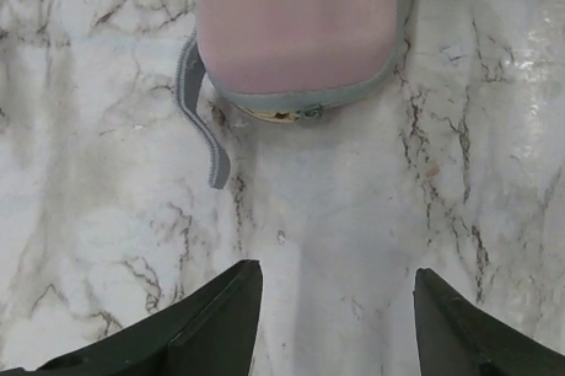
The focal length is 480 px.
the strap left-right relation to gripper ... left
the strap forward distance from tips along the gripper's pointing direction (inches) ... 3.6
